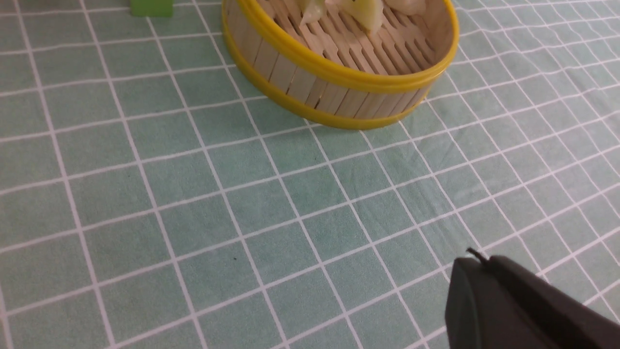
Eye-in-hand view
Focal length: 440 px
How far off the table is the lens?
Roughly 28.8 centimetres.
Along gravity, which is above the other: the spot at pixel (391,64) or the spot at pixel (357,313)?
The spot at pixel (391,64).
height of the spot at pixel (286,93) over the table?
Roughly 1.7 centimetres.
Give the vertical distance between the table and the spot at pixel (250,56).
Roughly 2.5 centimetres.
